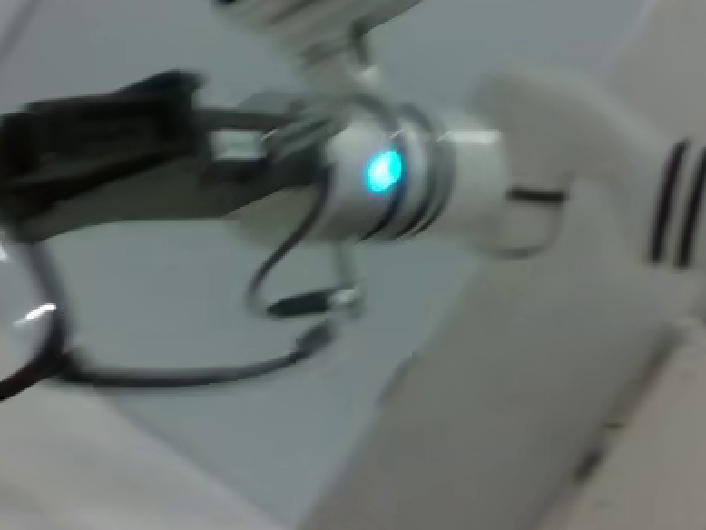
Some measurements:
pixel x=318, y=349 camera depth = 0.784 metres
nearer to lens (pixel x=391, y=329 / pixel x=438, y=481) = Pixel x=391, y=329
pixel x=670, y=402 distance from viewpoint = 1.796 metres
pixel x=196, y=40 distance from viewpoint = 0.808 metres
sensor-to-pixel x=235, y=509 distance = 0.764 metres
